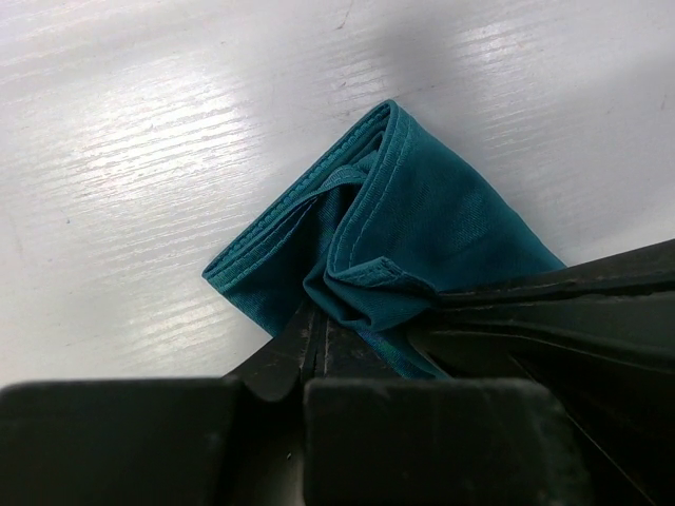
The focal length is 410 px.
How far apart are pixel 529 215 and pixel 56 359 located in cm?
18.2

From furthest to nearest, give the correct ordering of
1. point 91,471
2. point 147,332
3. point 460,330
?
1. point 147,332
2. point 460,330
3. point 91,471

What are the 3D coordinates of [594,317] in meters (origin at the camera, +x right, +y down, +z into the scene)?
(0.045, 0.010, 0.073)

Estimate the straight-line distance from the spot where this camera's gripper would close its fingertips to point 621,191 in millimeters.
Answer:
119

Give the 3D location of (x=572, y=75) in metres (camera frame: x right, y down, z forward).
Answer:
(0.079, -0.062, 0.138)

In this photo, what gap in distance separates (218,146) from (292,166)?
0.080 ft

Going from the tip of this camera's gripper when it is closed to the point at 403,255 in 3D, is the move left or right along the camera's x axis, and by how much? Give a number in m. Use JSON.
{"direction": "right", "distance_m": 0.025}

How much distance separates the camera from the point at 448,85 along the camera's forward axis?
13.5 centimetres

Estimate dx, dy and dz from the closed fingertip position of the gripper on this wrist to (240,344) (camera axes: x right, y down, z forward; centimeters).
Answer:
(-3.1, 1.6, 0.5)

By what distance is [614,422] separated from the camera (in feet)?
0.242

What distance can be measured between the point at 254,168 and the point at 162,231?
0.124 feet

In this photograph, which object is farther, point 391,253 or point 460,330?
point 391,253

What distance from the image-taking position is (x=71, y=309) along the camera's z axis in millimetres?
144

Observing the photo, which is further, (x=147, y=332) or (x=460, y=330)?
(x=147, y=332)

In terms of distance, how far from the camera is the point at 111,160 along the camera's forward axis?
0.131 m

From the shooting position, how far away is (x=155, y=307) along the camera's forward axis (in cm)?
14.7

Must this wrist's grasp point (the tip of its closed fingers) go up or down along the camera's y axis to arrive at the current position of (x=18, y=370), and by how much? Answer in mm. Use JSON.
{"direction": "down", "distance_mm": 24}

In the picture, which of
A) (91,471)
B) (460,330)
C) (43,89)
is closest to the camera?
(91,471)

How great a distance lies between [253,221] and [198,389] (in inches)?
4.31

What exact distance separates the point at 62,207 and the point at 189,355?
0.218 ft

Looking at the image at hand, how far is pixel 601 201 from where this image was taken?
154mm

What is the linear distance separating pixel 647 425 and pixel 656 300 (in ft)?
0.070

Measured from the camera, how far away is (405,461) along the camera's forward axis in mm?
30

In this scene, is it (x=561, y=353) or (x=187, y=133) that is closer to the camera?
(x=561, y=353)

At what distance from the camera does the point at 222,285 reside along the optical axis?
141 mm

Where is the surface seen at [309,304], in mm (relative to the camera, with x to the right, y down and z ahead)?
(-10, 15, 134)

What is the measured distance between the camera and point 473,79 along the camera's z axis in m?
0.135
